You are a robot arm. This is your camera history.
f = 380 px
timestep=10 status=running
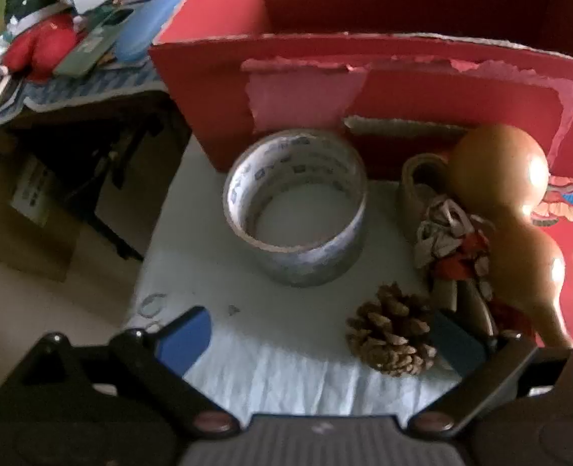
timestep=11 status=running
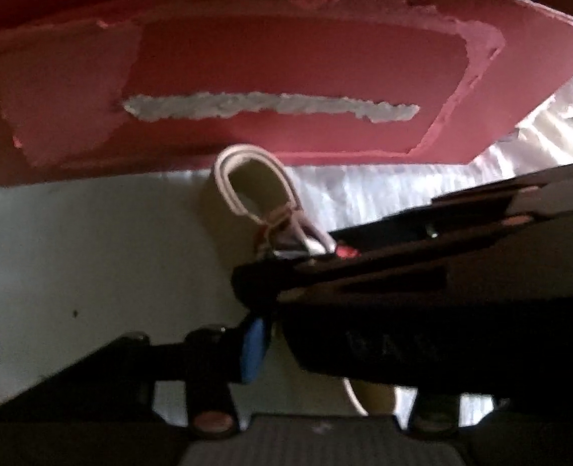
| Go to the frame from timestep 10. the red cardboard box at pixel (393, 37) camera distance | 154 millimetres. |
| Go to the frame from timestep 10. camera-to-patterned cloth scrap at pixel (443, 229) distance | 184 millimetres. |
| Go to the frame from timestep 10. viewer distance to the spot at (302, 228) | 245 millimetres. |
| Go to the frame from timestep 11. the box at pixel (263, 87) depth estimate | 136 millimetres. |
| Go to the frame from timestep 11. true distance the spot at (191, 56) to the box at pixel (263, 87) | 33 millimetres. |
